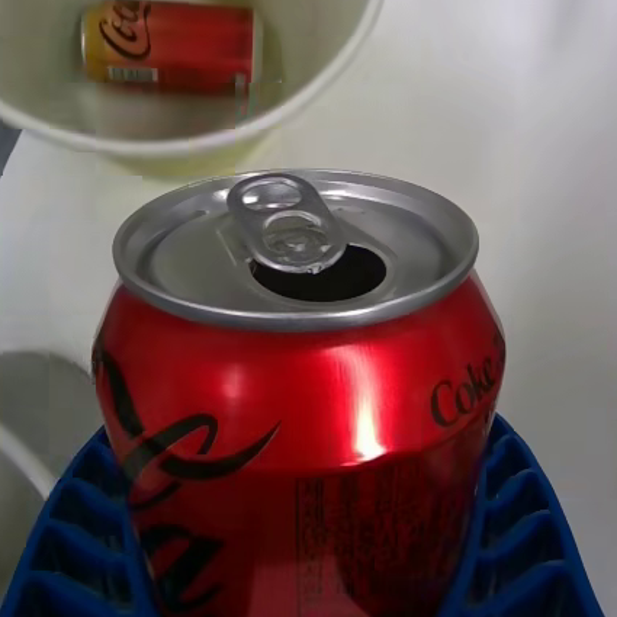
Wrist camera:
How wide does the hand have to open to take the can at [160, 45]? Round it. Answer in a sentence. A grasp on the can at [160, 45] requires a jaw opening of about 6cm.
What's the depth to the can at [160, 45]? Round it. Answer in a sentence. Measured from the camera, the can at [160, 45] is 40cm away.
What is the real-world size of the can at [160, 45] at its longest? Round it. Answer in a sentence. At full length, the can at [160, 45] measures close to 13cm.
